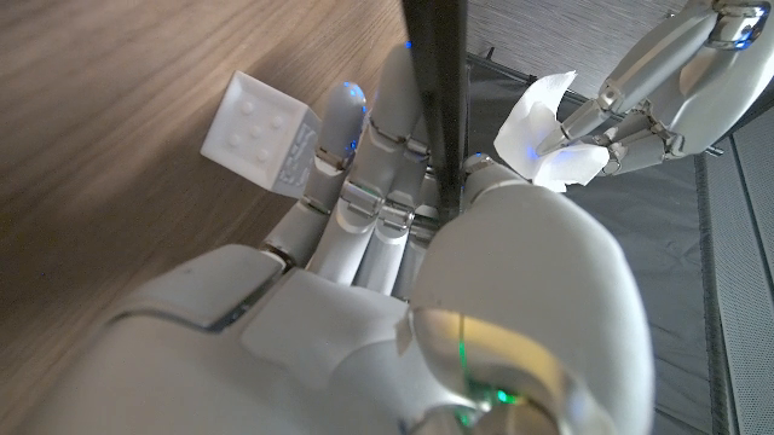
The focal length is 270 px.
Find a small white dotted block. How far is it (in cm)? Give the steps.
Position in the image: (264, 128)
Edges: (245, 178), (287, 95)
Size in pixels = √((287 - 245)² + (178 - 95)²) = 93 px
True size ≈ 5.4 cm
Depth = focal length × true size / size in pixels = 270 × 5.4 / 93 = 15.7 cm
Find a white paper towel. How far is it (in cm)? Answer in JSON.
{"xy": [571, 164], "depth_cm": 25.6}
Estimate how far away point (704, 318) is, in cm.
62.6
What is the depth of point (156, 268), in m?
0.171
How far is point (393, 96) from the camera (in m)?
0.080
